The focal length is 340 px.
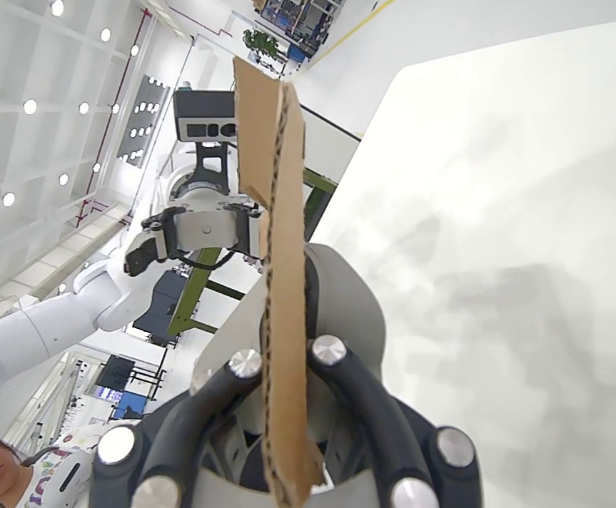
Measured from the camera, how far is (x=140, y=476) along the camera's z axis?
2.53 inches

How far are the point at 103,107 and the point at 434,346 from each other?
7.691 meters

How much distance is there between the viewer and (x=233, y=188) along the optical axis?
0.391 meters

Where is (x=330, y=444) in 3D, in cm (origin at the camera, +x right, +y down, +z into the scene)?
(0.5, 4.8, 8.2)

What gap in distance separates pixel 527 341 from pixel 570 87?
0.681ft

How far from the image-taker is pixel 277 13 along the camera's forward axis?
515.8 cm

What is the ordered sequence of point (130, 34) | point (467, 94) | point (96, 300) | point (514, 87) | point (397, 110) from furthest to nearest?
1. point (130, 34)
2. point (397, 110)
3. point (96, 300)
4. point (467, 94)
5. point (514, 87)

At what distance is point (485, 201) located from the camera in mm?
308

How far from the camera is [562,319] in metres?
0.206

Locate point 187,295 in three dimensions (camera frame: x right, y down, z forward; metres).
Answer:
(-0.406, 0.137, 1.116)

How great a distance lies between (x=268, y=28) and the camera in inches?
212.14

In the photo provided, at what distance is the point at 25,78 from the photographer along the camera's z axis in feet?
14.661

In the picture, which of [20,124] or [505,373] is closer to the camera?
[505,373]

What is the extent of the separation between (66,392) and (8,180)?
335.5 cm

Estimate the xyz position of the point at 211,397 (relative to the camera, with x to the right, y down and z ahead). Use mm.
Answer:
(-22, 32, 74)

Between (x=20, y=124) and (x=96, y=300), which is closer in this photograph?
(x=96, y=300)

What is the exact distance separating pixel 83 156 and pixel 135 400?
4.620 m

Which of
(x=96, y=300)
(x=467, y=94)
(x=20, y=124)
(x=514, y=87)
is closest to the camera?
(x=514, y=87)

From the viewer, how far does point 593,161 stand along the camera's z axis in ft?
0.743

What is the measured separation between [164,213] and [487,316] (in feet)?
0.932

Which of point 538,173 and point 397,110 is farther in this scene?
point 397,110

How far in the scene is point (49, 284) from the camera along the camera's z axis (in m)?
5.537

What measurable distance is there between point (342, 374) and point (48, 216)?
765.7 cm
